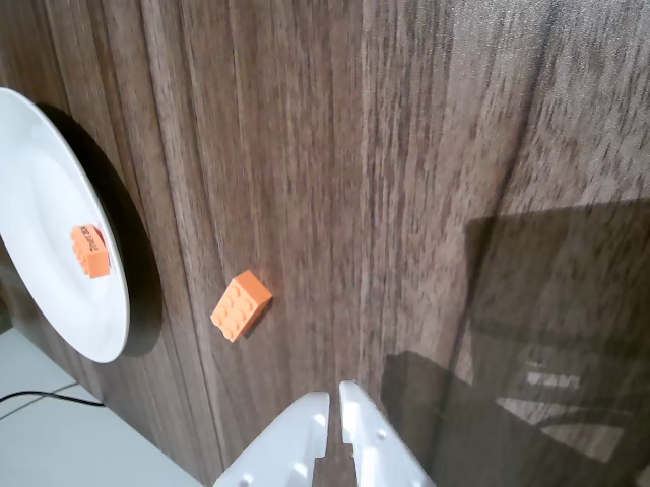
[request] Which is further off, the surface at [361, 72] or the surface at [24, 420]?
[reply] The surface at [24, 420] is further away.
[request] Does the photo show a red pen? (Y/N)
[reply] N.
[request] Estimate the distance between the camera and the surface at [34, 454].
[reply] 0.377 m.
